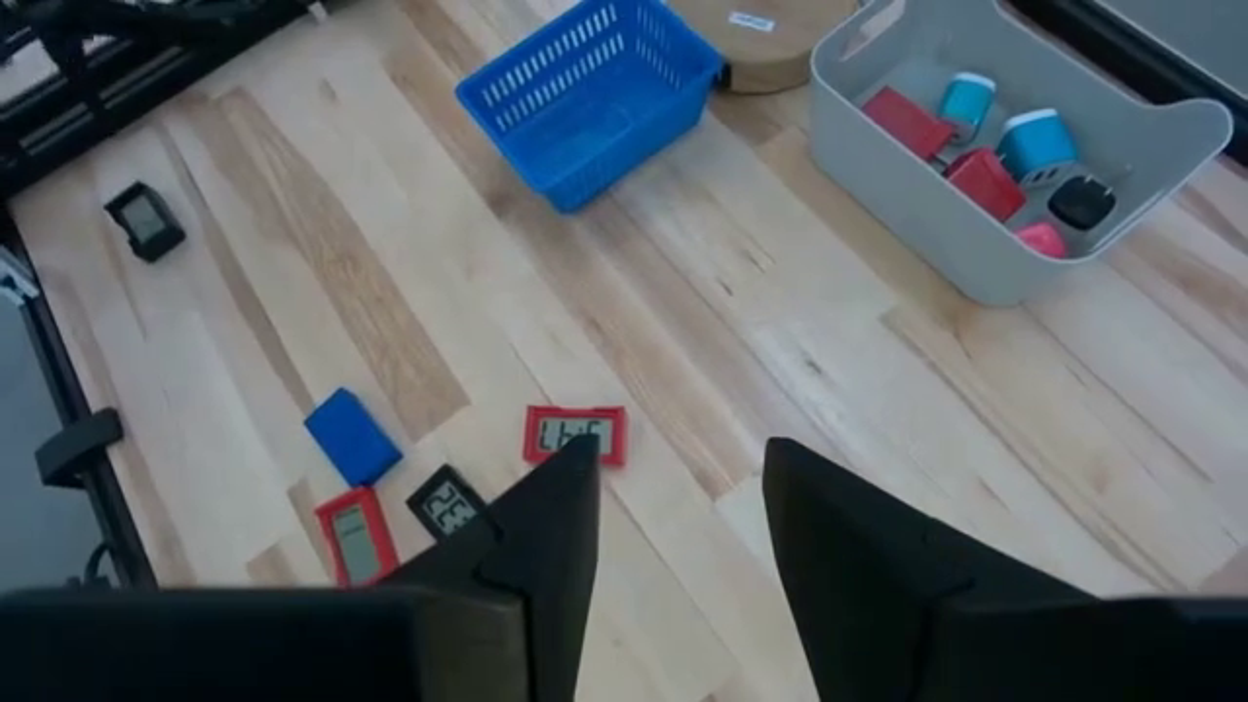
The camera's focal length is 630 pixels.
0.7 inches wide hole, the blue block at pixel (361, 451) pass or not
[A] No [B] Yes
[A] No
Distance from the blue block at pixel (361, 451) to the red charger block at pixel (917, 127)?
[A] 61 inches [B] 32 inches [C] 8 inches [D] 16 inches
[D] 16 inches
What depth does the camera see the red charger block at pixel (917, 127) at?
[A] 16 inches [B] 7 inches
[A] 16 inches
